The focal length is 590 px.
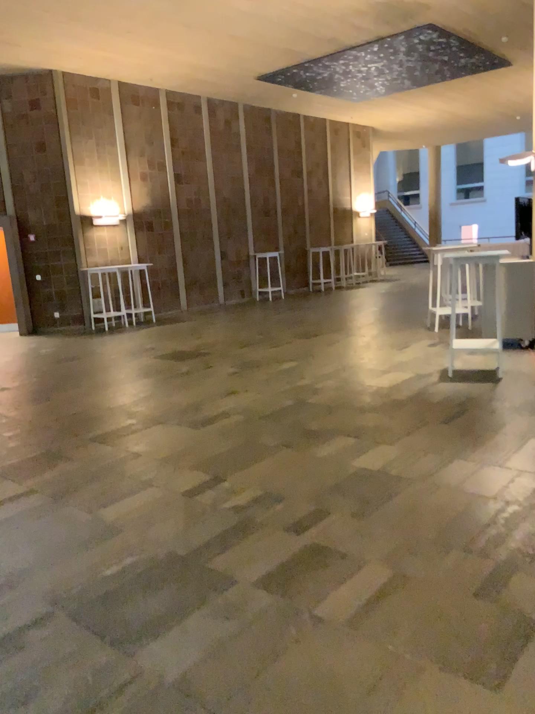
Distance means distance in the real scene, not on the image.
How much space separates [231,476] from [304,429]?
0.96 m

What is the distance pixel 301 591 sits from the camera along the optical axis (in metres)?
2.48

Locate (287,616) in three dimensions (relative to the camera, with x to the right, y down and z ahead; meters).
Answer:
(0.08, 1.05, 2.32)

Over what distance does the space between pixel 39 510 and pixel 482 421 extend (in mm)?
3104

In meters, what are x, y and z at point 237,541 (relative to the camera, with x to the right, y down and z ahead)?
(-0.15, 0.94, 2.92)

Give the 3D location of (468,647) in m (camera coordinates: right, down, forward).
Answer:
(0.71, 1.04, 2.08)

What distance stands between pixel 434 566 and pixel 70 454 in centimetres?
277

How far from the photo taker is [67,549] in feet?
9.63

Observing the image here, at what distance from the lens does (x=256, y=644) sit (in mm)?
2170

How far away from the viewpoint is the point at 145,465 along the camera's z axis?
3979 millimetres

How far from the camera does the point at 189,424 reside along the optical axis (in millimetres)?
4809

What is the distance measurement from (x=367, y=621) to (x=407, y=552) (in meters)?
0.54

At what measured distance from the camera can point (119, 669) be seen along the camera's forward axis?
209cm

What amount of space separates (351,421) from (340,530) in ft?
5.64

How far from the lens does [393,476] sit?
3541 mm

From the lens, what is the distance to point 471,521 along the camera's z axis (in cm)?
294

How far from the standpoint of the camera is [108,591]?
255cm
